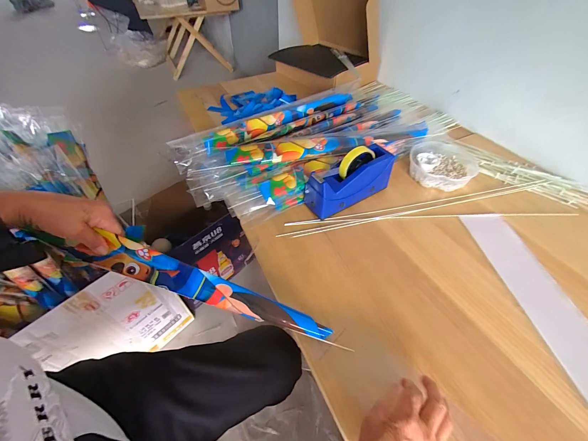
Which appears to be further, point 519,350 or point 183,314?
point 183,314

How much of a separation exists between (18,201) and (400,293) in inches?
22.13

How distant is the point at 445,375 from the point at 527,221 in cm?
41.0

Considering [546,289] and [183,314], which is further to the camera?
[183,314]

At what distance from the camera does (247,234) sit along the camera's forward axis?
55.1 cm

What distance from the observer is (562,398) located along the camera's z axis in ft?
1.172

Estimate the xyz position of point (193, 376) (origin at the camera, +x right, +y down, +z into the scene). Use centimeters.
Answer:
(-14.4, 22.4, 37.3)

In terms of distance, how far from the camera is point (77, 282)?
61.2cm

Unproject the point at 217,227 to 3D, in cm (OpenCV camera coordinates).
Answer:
(-24.5, 2.2, 82.9)

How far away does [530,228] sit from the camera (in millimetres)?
549

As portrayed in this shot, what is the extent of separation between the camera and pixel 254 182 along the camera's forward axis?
57.9 cm

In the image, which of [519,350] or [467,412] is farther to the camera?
[519,350]

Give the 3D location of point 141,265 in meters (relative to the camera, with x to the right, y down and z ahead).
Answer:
(-0.226, 0.066, 0.384)

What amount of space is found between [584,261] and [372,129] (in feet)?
1.661

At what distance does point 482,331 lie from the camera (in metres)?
0.413

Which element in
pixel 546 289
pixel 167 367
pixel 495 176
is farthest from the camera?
pixel 495 176

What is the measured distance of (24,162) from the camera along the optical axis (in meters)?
0.631

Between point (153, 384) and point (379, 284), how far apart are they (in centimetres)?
37.7

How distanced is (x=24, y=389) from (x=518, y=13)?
200.4 centimetres

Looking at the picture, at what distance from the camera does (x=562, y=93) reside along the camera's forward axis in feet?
4.774

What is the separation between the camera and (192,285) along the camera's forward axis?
383mm

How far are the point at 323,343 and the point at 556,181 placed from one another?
0.693 m

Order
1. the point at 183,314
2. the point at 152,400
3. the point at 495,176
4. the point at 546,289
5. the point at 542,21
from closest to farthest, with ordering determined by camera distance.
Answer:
1. the point at 152,400
2. the point at 546,289
3. the point at 495,176
4. the point at 183,314
5. the point at 542,21
